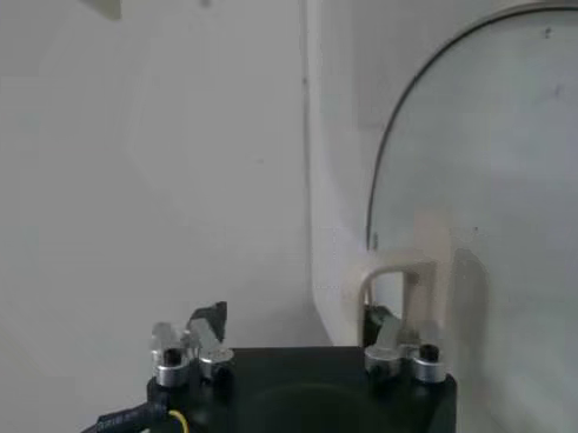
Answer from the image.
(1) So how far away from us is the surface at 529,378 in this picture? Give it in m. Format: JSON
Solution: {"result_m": 0.166}
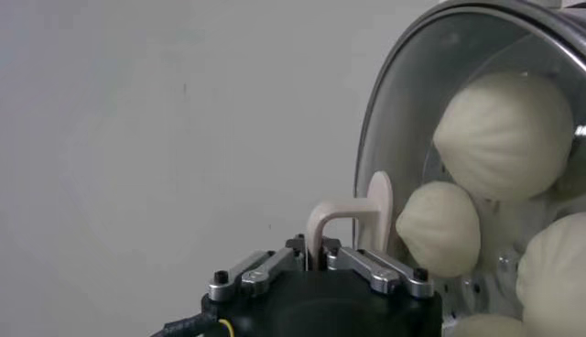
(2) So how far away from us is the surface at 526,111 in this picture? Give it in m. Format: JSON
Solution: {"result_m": 0.182}
